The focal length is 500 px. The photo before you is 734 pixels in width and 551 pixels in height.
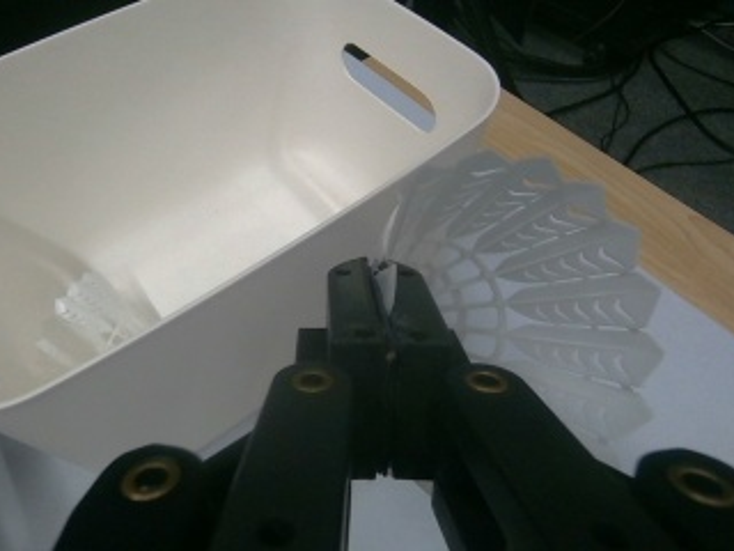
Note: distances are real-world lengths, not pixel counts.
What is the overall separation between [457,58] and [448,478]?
0.729 feet

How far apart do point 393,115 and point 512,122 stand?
201mm

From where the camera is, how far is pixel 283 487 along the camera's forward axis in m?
0.05

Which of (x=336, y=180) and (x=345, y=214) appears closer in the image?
(x=345, y=214)

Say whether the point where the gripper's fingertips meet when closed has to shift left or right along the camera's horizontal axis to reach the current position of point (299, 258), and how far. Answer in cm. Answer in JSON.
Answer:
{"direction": "left", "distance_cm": 2.3}

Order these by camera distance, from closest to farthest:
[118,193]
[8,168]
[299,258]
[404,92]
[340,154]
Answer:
[299,258] → [8,168] → [118,193] → [340,154] → [404,92]

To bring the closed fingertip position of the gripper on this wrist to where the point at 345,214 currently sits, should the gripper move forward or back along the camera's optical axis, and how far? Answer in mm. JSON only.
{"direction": "forward", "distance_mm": 71}

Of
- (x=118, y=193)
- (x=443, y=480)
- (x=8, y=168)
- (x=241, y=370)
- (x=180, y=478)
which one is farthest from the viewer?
(x=118, y=193)

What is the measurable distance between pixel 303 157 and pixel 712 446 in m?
0.32

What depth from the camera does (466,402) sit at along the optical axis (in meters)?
0.07

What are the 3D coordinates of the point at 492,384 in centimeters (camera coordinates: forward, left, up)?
(7.3, -1.8, -1.6)

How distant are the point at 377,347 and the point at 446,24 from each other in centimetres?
159.0

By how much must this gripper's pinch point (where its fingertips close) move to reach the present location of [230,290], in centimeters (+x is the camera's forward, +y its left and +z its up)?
(5.4, 4.5, 0.1)

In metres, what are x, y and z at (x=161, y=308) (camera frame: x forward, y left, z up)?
(0.322, 0.137, -0.022)

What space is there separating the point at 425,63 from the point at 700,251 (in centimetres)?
26.8

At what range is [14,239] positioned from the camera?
0.29m

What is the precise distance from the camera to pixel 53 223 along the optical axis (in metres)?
0.30

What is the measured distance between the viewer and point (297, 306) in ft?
0.70

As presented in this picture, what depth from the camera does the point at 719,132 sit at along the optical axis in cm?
139.4

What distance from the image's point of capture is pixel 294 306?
21.2 cm

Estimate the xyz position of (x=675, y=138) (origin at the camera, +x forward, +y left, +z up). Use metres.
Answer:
(1.379, -0.804, 0.358)

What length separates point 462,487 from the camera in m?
0.07

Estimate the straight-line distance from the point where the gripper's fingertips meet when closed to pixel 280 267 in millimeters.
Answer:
73

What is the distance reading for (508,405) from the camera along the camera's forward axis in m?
0.07

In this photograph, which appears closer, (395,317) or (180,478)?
(180,478)

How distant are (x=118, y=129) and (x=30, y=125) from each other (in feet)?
0.16

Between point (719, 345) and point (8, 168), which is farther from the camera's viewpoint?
point (719, 345)
